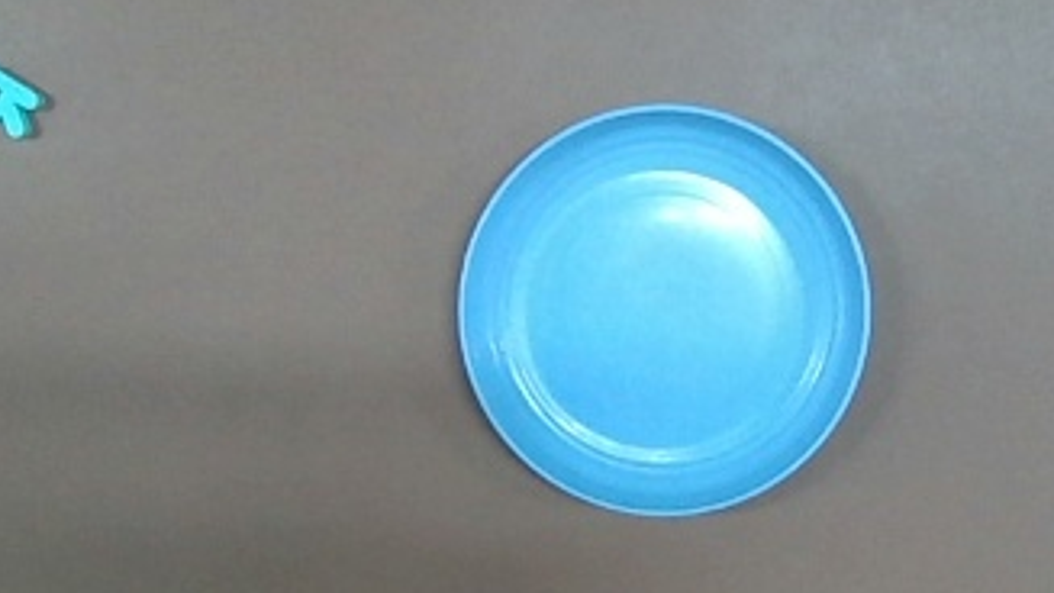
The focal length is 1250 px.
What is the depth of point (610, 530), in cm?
64.5
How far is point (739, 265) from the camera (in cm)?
60.7
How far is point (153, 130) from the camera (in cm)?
62.2
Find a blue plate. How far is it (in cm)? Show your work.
Pixel: (668, 291)
Edges: (459, 311), (868, 311)
Apparent span = 868 − 459 = 409 px
Real span ≈ 19.6 cm
Depth = focal length × real span / apparent span = 1250 × 19.6 / 409 = 59.9 cm
